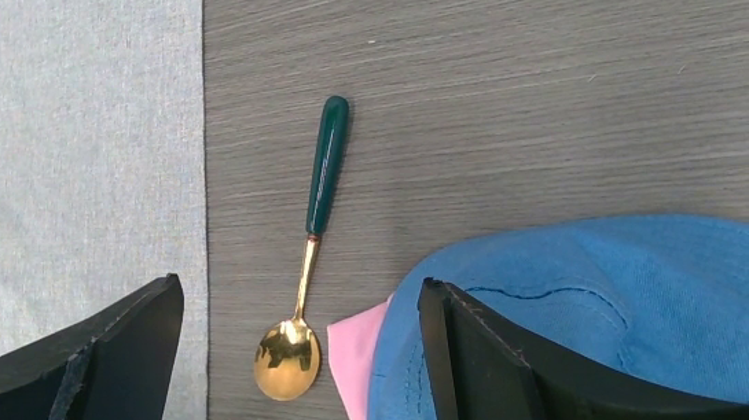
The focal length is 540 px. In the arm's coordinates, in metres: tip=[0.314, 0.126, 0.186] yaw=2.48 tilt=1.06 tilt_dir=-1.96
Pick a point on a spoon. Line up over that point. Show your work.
Spoon: pixel (289, 350)
Going straight down, the gripper lands at: (423, 295)
Gap right in the picture ≈ -0.081 m
Gap up in the picture ≈ -0.033 m
Picture right, in the arm's axes = (cos(yaw), sin(yaw)) = (cos(2.48), sin(2.48)) = (-0.789, 0.614)
Picture up, in the arm's axes = (-sin(yaw), cos(yaw)) = (-0.614, -0.789)
Move = gap right · picture right + gap up · picture up = -0.081 · (-0.789, 0.614) + (-0.033) · (-0.614, -0.789) = (0.084, -0.024) m
Target = tip + move = (0.314, 0.126) + (0.084, -0.024) = (0.398, 0.102) m
Length of the move = √(0.084² + (-0.024)²) = 0.087 m
Already lined up (within 0.02 m)? 0.087 ≥ 0.02, so no
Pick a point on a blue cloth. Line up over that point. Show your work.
Blue cloth: pixel (643, 293)
Going straight down, the gripper lands at: (423, 295)
Gap right in the picture ≈ 0.091 m
Gap up in the picture ≈ 0.001 m
Picture right, in the arm's axes = (cos(yaw), sin(yaw)) = (cos(2.48), sin(2.48)) = (-0.789, 0.614)
Picture up, in the arm's axes = (-sin(yaw), cos(yaw)) = (-0.614, -0.789)
Move = gap right · picture right + gap up · picture up = 0.091 · (-0.789, 0.614) + 0.001 · (-0.614, -0.789) = (-0.072, 0.055) m
Target = tip + move = (0.314, 0.126) + (-0.072, 0.055) = (0.242, 0.181) m
Length of the move = √((-0.072)² + 0.055²) = 0.091 m
Already lined up (within 0.02 m)? 0.091 ≥ 0.02, so no
